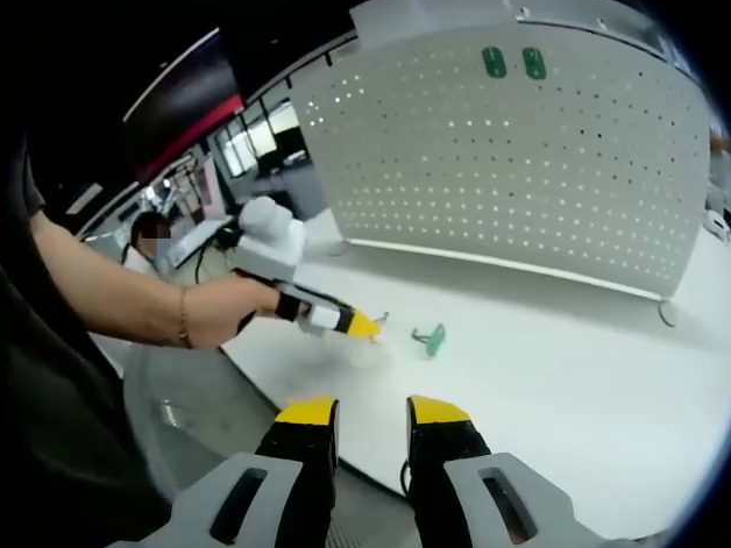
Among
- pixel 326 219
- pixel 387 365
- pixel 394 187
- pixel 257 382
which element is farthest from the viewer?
pixel 326 219

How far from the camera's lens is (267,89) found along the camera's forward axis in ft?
11.88

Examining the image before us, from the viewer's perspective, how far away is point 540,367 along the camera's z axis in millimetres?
217

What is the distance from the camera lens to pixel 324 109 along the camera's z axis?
366 millimetres

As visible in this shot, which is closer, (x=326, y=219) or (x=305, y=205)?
(x=326, y=219)

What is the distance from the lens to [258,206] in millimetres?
213

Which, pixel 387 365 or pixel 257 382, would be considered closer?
pixel 387 365

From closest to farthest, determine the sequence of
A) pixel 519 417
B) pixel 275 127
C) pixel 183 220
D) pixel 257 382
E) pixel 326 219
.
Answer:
pixel 519 417
pixel 257 382
pixel 326 219
pixel 183 220
pixel 275 127

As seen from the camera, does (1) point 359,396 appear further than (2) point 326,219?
No

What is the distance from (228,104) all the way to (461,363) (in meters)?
0.83

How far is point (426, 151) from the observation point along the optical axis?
32.8cm

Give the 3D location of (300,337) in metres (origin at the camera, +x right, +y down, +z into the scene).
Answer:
(-0.102, 0.100, 0.370)

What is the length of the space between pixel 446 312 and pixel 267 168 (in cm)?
293.2

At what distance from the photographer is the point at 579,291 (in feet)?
0.89

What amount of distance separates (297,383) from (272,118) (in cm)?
537.4

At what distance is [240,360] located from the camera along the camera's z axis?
36.4 centimetres

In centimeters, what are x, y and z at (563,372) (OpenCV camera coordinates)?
(22.7, 11.1, 19.7)

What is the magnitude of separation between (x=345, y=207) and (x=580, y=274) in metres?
0.46

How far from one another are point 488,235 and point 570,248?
14.0 centimetres

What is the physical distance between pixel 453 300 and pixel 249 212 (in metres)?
0.29

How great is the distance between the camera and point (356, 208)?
48.8 cm

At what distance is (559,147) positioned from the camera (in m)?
0.20

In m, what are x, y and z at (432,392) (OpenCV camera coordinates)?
(0.074, 0.131, 0.244)
